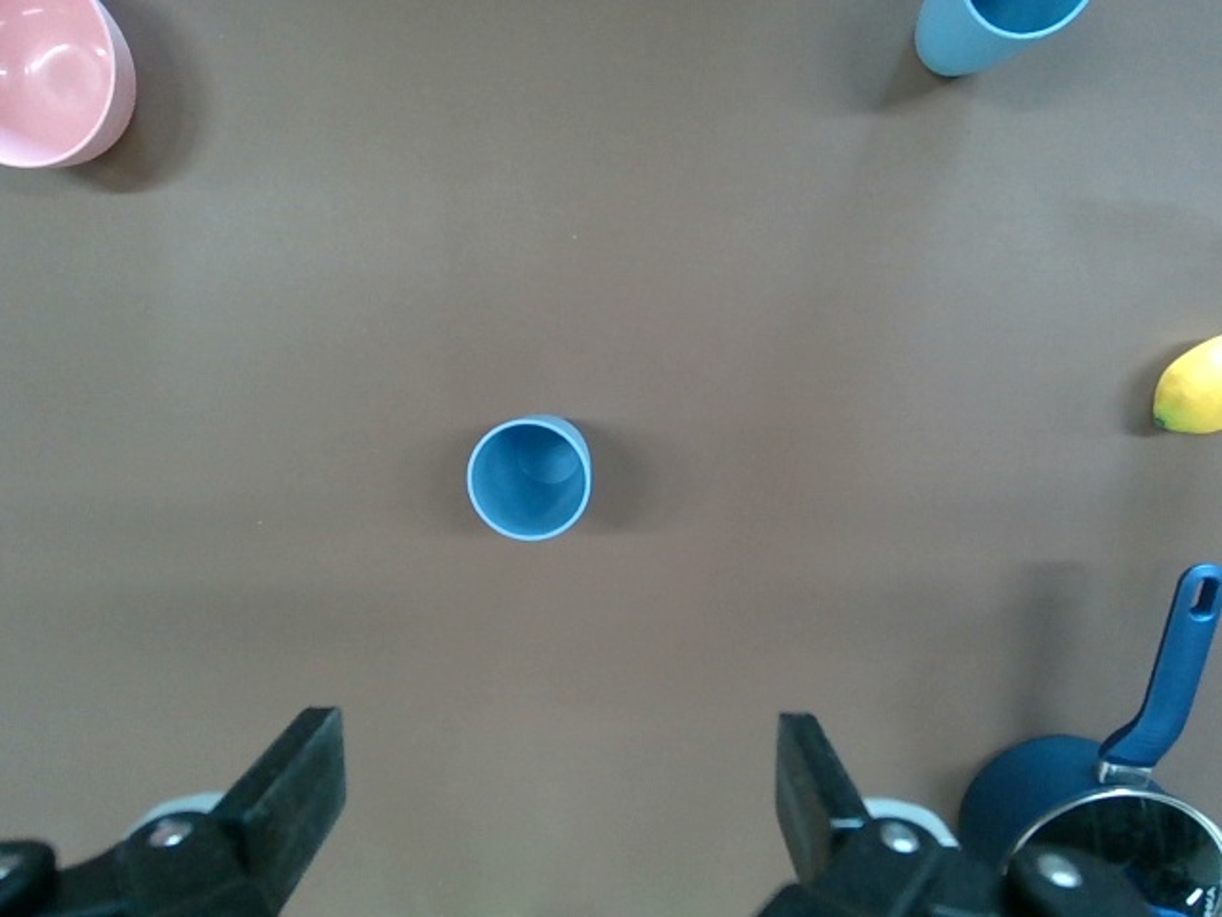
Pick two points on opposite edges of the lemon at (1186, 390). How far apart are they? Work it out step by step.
Real size ≈ 5.7 cm
Endpoints: (1186, 352), (1186, 432)
Apparent size = 432 − 352 = 80 px
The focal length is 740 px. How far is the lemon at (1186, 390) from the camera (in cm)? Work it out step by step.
Depth = focal length × real size / apparent size = 740 × 5.7 / 80 = 52.7 cm
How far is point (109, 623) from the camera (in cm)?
61.2
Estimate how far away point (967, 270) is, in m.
0.538
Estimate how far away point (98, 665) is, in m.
0.620
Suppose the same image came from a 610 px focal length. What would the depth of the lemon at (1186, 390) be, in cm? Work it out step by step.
Depth = focal length × real size / apparent size = 610 × 5.7 / 80 = 43.5 cm
